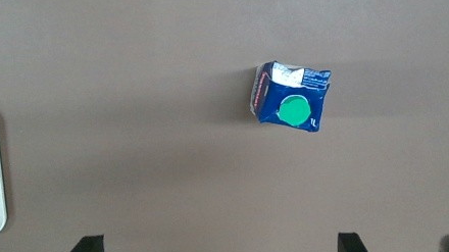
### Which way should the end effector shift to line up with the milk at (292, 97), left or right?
right

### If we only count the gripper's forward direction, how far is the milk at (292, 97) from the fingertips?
263 millimetres

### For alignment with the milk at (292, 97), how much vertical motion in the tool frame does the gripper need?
up 28 millimetres

